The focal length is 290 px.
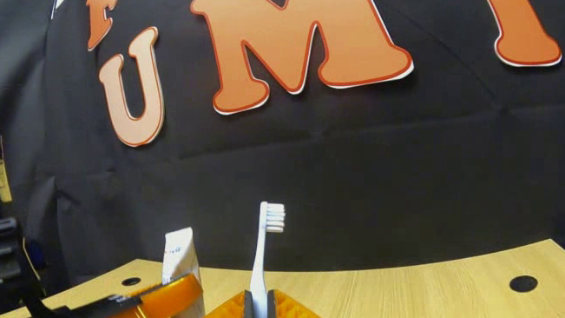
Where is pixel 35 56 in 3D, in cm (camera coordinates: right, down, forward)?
(-98.0, -50.0, 71.4)

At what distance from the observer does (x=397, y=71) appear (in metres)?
0.39

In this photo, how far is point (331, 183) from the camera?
499 millimetres

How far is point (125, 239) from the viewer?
0.77 meters

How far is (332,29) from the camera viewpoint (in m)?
0.41

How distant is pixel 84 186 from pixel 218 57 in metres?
0.70

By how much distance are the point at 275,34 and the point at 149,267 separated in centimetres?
79.0

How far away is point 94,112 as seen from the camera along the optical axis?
2.399 ft

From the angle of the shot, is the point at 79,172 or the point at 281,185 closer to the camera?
the point at 281,185

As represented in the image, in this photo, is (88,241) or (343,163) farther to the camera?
(88,241)

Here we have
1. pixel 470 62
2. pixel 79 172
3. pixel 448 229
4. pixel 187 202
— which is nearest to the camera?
pixel 470 62

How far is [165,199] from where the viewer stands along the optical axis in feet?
2.20

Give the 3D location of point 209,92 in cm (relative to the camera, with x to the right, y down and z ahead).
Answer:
(-14.6, -15.6, 54.2)

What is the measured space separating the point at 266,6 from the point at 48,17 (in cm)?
110.5

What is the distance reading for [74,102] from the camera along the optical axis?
0.75 m

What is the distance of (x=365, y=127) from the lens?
17.55 inches

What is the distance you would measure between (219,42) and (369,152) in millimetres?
369

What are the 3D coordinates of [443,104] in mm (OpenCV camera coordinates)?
(257, -100, 384)

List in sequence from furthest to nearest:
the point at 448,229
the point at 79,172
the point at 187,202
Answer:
the point at 79,172 → the point at 187,202 → the point at 448,229

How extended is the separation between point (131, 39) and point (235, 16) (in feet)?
1.16

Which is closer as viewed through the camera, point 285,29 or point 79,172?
point 285,29

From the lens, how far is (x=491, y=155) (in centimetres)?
37.1

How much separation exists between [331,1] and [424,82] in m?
0.21
